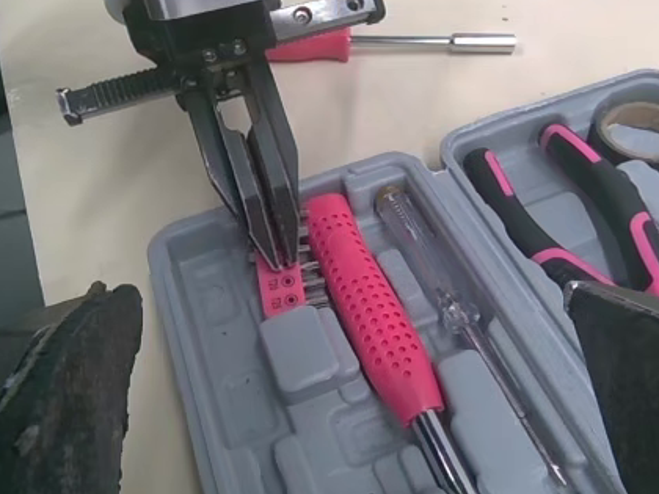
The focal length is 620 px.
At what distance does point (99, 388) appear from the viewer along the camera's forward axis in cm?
8.0

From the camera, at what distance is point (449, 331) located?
0.219 metres

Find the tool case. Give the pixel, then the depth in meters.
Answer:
[171, 267], 0.239 meters

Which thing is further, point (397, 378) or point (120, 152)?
point (120, 152)

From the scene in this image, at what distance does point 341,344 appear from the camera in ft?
0.701

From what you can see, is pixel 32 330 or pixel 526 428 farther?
pixel 526 428

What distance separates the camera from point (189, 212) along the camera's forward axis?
27.8cm

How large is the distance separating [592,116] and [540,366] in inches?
5.18

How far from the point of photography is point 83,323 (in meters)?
0.076

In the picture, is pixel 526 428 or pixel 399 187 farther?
pixel 399 187

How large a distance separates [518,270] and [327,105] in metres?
0.140

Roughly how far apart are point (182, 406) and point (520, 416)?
0.379 feet

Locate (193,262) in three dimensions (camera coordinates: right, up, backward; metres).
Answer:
(-0.056, -0.006, -0.252)

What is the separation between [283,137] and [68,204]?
0.129 metres

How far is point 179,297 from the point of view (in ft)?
0.758

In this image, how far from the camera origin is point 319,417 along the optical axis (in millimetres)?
203

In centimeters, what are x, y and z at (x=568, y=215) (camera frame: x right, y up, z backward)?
(9.5, 1.2, -24.8)

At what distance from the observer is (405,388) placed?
20.0 cm
